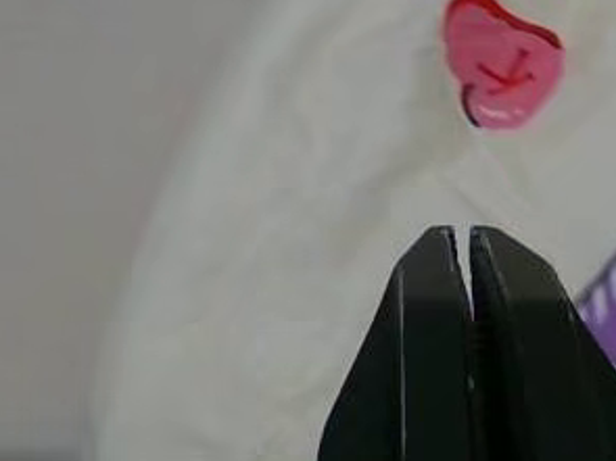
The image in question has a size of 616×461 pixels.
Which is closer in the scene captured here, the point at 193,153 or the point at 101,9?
the point at 193,153

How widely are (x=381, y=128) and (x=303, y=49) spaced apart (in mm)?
52

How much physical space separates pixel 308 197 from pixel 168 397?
0.094 meters

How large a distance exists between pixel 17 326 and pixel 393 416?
0.346 metres

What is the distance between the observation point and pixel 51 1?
1.619 feet

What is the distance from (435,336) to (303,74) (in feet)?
0.993

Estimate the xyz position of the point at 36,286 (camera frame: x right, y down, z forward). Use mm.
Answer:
(-122, 25, 401)

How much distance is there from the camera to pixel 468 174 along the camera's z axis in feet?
1.168

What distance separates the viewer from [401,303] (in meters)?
0.086

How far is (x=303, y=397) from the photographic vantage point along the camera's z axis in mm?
323

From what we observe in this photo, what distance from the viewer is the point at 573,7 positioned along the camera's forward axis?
400mm

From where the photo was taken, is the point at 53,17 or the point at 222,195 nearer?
the point at 222,195

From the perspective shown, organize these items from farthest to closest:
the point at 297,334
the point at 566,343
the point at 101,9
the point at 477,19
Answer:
1. the point at 101,9
2. the point at 477,19
3. the point at 297,334
4. the point at 566,343

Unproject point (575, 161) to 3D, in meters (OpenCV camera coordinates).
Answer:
(0.115, -0.029, 0.358)

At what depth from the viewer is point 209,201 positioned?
353 millimetres

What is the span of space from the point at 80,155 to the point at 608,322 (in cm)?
26.4

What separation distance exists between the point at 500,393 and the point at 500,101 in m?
0.308

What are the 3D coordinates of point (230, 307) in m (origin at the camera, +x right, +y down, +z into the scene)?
(-0.029, 0.029, 0.335)

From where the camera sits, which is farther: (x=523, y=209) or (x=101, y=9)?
(x=101, y=9)

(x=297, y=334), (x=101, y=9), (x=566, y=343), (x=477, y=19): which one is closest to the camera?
(x=566, y=343)

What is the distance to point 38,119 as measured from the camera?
17.76 inches

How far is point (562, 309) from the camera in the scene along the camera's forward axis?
0.279 feet

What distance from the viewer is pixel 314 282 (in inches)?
13.26
